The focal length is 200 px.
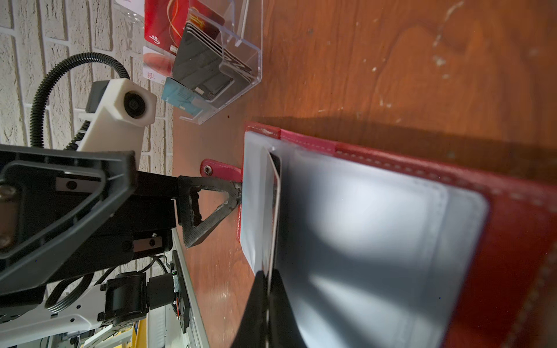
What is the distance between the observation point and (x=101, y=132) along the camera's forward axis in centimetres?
15.8

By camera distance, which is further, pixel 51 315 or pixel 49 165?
pixel 51 315

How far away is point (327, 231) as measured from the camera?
0.307 ft

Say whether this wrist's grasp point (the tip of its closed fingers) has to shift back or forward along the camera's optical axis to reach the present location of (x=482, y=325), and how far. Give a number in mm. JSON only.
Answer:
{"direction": "back", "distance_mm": 42}

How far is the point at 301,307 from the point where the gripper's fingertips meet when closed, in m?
0.031

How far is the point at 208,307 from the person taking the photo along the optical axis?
0.287 metres

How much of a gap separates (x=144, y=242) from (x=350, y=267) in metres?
0.167

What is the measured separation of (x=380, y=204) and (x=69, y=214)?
0.127 m

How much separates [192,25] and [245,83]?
0.168 feet

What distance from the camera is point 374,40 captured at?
78mm

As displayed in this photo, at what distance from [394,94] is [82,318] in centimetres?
54.0

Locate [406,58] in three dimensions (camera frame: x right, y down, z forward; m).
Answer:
(0.049, -0.037, 0.068)

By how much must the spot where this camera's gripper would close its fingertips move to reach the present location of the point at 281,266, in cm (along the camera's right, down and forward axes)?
(1.0, 0.6, 2.7)

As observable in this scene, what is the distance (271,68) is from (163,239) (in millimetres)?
170

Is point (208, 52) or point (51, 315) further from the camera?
point (51, 315)

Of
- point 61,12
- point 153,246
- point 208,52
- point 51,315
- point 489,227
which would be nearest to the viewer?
point 489,227

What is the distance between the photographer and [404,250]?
0.216 feet

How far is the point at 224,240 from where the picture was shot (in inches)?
8.87

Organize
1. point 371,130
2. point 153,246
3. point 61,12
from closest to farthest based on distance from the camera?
point 371,130, point 153,246, point 61,12

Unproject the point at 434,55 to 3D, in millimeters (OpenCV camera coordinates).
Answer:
(53, -34, 62)

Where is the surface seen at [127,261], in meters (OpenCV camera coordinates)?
(-0.099, 0.061, 0.140)

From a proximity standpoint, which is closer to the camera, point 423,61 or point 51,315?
point 423,61

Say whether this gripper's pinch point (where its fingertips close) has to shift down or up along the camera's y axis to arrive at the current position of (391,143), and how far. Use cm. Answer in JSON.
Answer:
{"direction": "up", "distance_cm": 5.9}

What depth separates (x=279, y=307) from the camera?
2.72 inches

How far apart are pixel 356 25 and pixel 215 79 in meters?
0.124

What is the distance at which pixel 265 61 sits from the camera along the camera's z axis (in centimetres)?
14.7

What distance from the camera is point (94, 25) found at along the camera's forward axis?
0.535 meters
